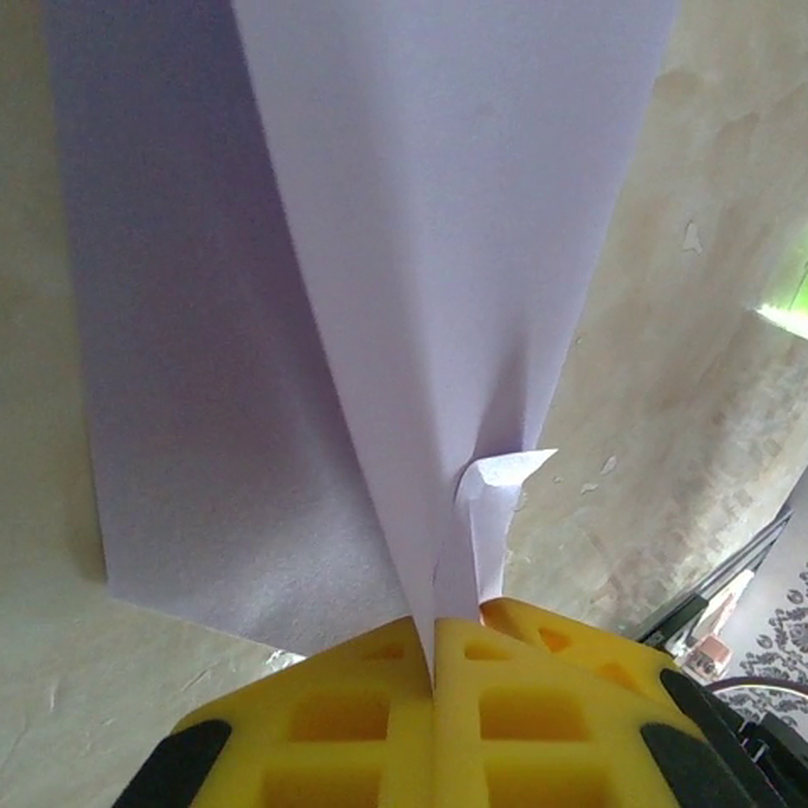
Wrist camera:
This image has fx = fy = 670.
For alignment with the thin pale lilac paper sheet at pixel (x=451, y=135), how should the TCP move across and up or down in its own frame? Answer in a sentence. Move the gripper 0.2 cm to the right and 6.6 cm up.
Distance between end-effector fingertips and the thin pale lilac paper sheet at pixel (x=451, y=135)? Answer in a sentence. The fingertips are 7.1 cm from the thin pale lilac paper sheet at pixel (x=451, y=135).
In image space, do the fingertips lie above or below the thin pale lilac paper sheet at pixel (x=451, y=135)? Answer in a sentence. The fingertips appear below the thin pale lilac paper sheet at pixel (x=451, y=135) in the photo.
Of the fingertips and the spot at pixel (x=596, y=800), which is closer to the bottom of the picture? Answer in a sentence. The spot at pixel (x=596, y=800) is nearer the bottom of the picture than the fingertips.
